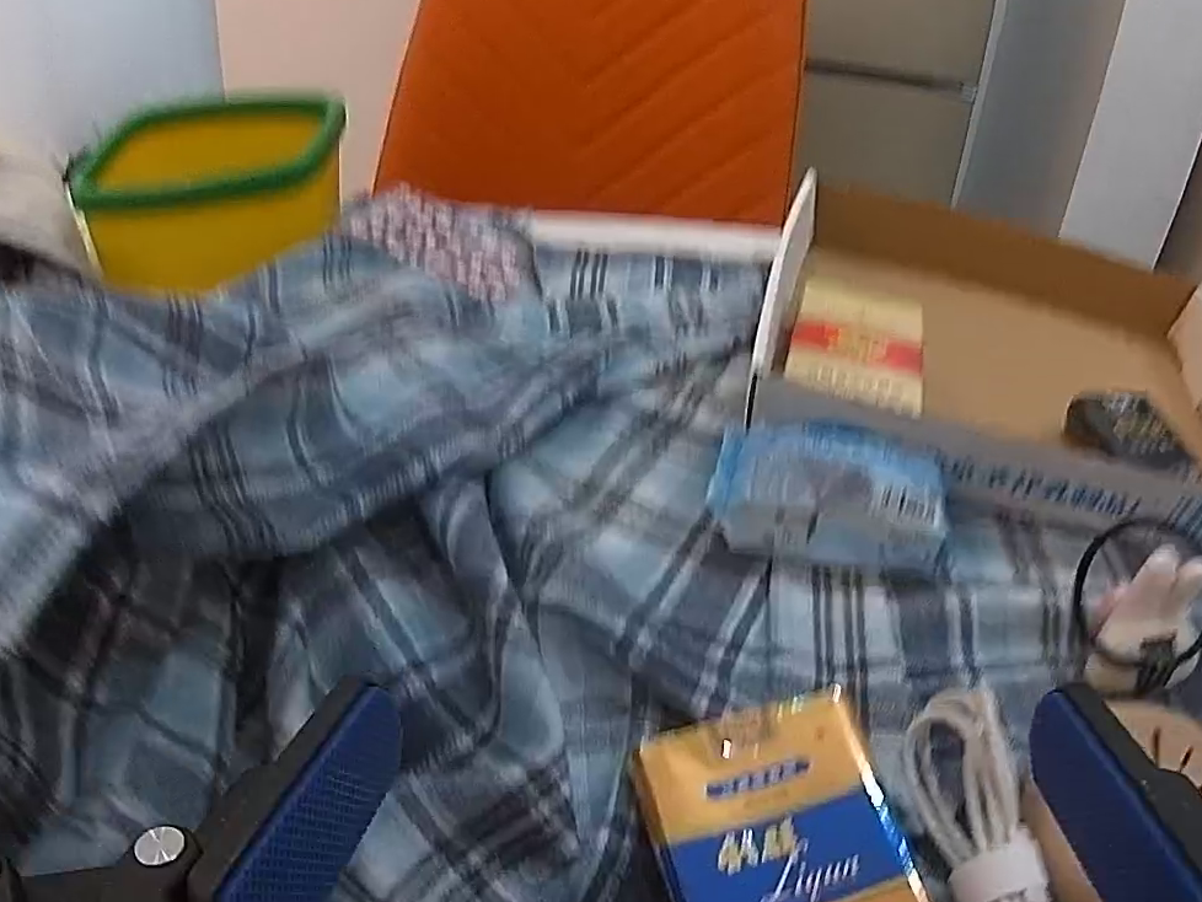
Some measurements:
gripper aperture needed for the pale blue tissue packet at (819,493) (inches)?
I'd put it at 1.8 in.
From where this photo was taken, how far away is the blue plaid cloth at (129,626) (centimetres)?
Roughly 15.3 cm.
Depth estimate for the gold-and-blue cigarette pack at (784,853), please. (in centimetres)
The camera is 15.2 cm from the gold-and-blue cigarette pack at (784,853).
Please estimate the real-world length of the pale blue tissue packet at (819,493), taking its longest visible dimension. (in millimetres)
close to 76 mm
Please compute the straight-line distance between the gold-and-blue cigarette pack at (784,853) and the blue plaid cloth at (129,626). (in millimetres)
Approximately 175 mm.
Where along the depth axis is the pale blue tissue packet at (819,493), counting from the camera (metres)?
0.235 m or so.
